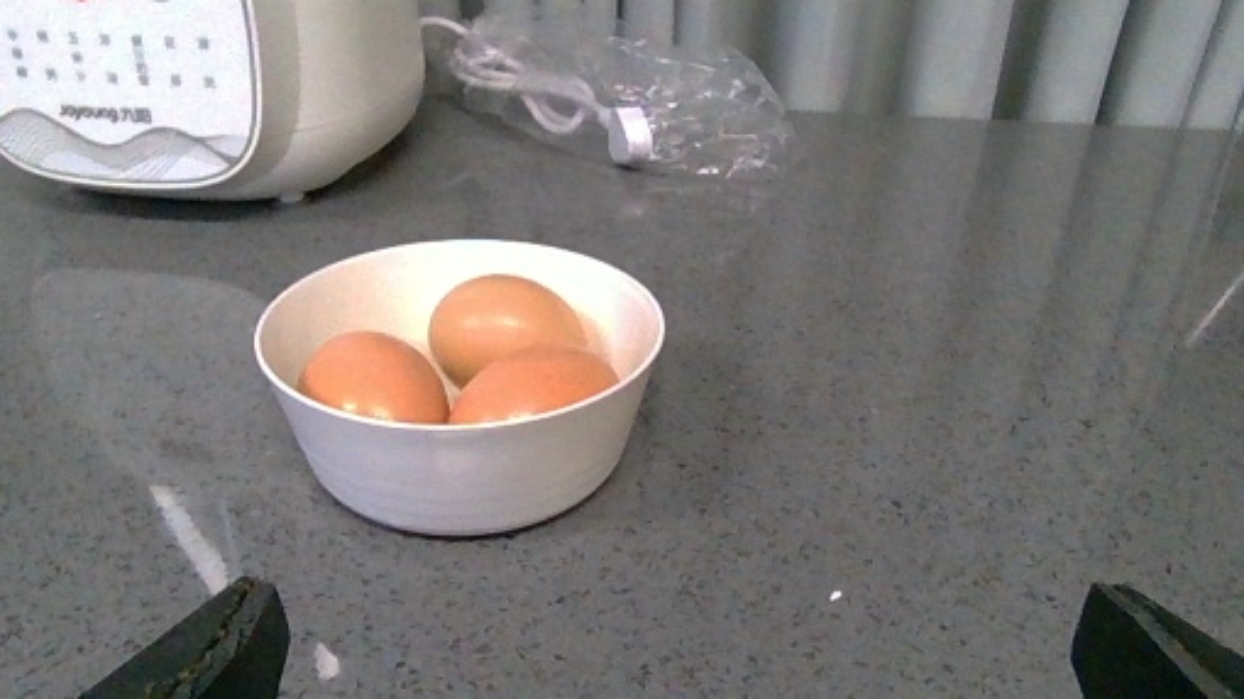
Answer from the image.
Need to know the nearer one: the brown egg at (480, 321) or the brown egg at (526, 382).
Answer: Going with the brown egg at (526, 382).
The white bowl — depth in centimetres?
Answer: About 25.2 cm from the camera.
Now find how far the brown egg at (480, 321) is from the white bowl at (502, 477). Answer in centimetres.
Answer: It comes to 6.9 cm.
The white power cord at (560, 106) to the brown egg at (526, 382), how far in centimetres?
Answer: Best guess: 38.2 cm.
